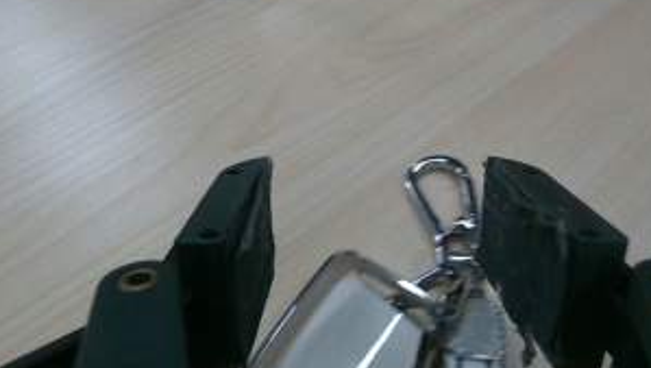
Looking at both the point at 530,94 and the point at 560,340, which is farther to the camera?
the point at 530,94

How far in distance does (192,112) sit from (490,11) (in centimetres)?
15.7

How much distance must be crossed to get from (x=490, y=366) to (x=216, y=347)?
0.232 ft

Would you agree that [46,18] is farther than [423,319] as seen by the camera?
Yes

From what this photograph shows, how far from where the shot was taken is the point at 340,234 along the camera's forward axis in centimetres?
15.7

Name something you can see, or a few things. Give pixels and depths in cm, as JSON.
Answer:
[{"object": "snap hook", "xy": [443, 192], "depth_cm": 16.3}, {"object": "keychain", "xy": [358, 332], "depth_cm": 12.3}]

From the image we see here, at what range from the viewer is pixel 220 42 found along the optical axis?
0.801 ft

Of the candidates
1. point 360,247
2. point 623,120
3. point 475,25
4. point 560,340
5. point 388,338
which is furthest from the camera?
point 475,25

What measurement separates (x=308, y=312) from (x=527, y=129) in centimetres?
11.1

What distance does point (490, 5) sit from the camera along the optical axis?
0.24 metres

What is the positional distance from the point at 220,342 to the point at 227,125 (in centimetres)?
13.5

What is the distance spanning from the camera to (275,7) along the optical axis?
0.862 ft

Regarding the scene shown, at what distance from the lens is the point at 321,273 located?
136 millimetres

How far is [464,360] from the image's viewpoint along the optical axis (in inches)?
4.55

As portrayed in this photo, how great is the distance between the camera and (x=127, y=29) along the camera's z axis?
0.26m

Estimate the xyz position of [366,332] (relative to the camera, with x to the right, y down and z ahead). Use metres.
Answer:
(0.011, 0.038, 0.122)

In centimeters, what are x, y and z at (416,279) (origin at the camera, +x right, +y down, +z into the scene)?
(2.7, 2.8, 14.1)

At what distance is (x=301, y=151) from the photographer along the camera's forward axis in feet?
0.60
